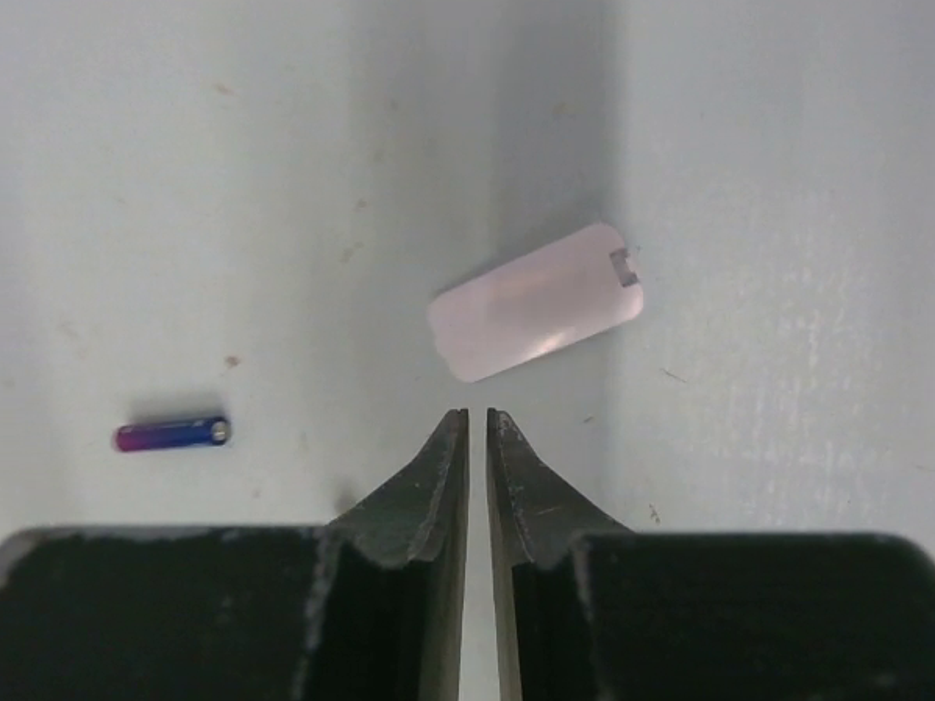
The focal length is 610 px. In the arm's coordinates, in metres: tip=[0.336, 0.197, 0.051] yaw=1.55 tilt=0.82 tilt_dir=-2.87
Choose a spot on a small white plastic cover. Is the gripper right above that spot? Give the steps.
Small white plastic cover: at (537, 303)
Where the gripper would land: (512, 398)
Error right in the picture ≈ 0.008 m
Error up in the picture ≈ 0.028 m
Picture right, in the arm's axes = (cos(yaw), sin(yaw)) = (cos(1.55), sin(1.55)) = (0.021, 1.000)
Picture up, in the arm's axes = (-sin(yaw), cos(yaw)) = (-1.000, 0.021)
Move = error right × picture right + error up × picture up = 0.008 × (0.021, 1.000) + 0.028 × (-1.000, 0.021) = (-0.028, 0.009) m
Goal = tip + move = (0.336, 0.197) + (-0.028, 0.009) = (0.308, 0.206) m
Distance to move = √((-0.028)² + 0.009²) = 0.029 m
Lined up (within 0.02 m)? 0.029 ≥ 0.02, so no
